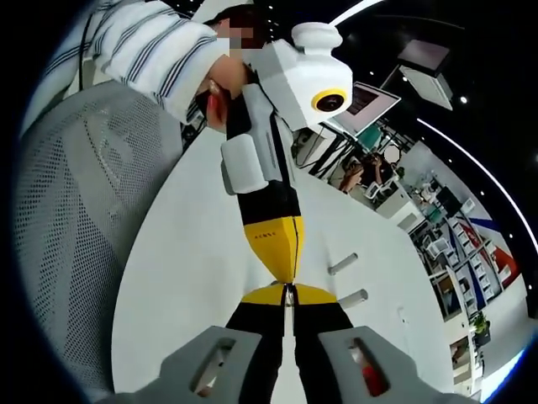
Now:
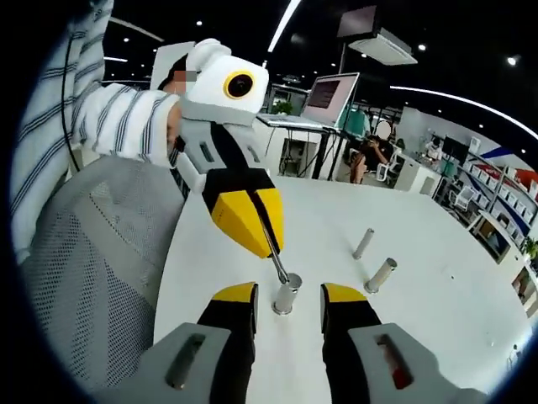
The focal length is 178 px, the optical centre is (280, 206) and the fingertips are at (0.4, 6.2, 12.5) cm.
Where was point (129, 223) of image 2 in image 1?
[115, 151]
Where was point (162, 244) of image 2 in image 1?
[146, 193]
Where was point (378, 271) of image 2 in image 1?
[349, 296]
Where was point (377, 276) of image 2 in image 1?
[346, 299]
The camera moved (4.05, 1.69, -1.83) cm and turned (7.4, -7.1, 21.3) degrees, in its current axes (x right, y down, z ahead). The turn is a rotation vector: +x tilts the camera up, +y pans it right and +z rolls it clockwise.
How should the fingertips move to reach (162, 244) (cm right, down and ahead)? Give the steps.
Match in image 1: (146, 193)
Lens distortion: significant, but it mostly cancels in the depth
Without the rotation = (146, 193) rotated by (-7.4, 7.1, -21.3) degrees = (184, 258)
Shift in x = 184 - 162 = 22 px
Pixels from centre = 184 - 280 = -96 px
Depth = (focal length * move right - pixels from centre * move ahead) / shift = (178 * 4.05 - (-96) * (-1.83)) / 22 = (720.9 - 175.68) / 22 = 545.22 / 22 = 24.8 cm
Right of the camera ≈ -19.9 cm
Down from the camera ≈ 6.5 cm
Offset = (right, down, depth) - fingertips = (-19.9, 6.5, 24.8) - (0.4, 6.2, 12.5) = (-20.3, 0.3, 12.3) cm
Between the fingers? no
